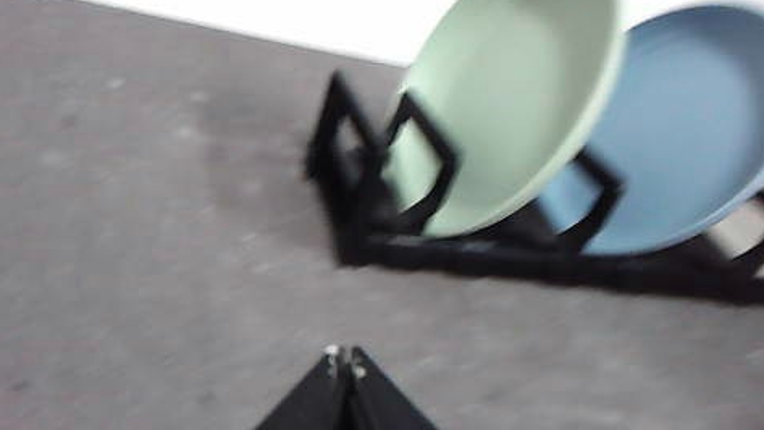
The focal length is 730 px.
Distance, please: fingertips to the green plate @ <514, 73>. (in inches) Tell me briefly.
15.2 inches from the fingertips.
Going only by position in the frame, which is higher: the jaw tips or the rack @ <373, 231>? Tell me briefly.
The rack @ <373, 231> is higher in the frame.
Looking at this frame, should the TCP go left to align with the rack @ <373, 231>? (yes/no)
no
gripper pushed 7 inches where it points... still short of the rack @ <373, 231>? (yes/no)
yes
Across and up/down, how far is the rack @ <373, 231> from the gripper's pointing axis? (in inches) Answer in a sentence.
It's 0.7 inches right and 3.4 inches down in the gripper's frame.
